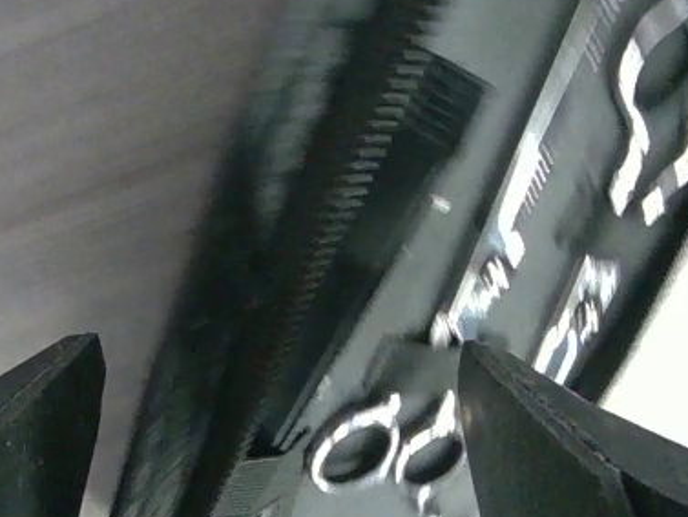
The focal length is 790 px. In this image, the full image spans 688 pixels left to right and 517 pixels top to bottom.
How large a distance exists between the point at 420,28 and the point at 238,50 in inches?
1.42

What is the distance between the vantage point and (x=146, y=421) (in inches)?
7.14

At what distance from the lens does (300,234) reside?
164 mm

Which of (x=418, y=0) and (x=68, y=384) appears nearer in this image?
(x=68, y=384)

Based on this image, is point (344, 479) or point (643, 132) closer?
point (643, 132)

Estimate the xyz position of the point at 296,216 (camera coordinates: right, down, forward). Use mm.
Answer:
(-10, -9, 164)

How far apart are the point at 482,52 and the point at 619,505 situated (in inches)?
4.35

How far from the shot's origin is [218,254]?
17.0 cm

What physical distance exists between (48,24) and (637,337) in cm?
19.2

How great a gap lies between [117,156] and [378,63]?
0.176ft

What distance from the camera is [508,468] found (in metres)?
0.12

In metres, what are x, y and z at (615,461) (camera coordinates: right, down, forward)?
(0.029, 0.022, 0.087)

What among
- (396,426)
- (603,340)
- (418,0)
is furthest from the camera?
(603,340)

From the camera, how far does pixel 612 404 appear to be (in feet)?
0.90

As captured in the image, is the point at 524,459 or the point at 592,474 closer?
the point at 592,474

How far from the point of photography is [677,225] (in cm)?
22.2

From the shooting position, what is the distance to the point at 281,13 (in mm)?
148

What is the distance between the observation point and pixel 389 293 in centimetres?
19.1

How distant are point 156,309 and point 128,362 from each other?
0.050 feet

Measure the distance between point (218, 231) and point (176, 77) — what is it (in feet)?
0.12

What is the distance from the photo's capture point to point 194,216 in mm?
164

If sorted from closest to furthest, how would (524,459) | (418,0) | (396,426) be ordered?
(524,459), (418,0), (396,426)

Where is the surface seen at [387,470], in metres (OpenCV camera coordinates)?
(0.012, 0.061, 0.228)
